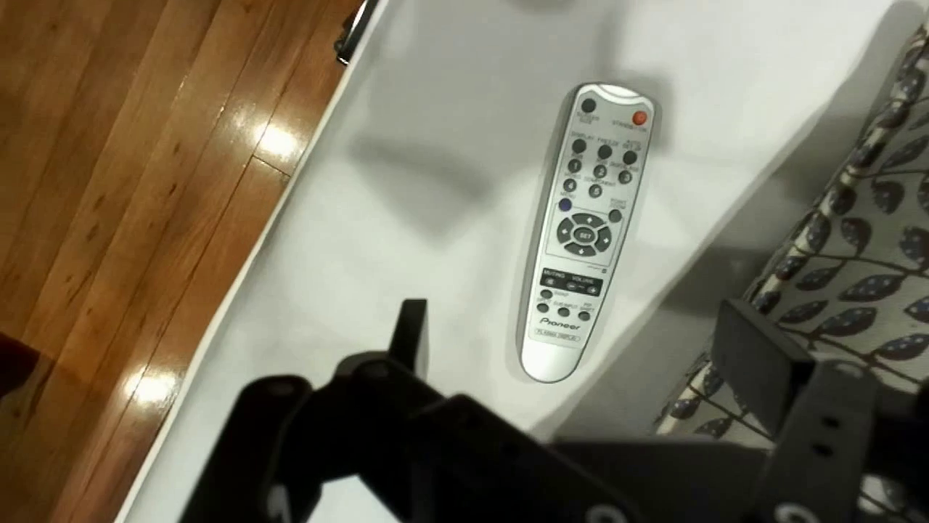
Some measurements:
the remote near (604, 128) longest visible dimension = 17.4 cm
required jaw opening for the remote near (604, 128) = 5.1 cm
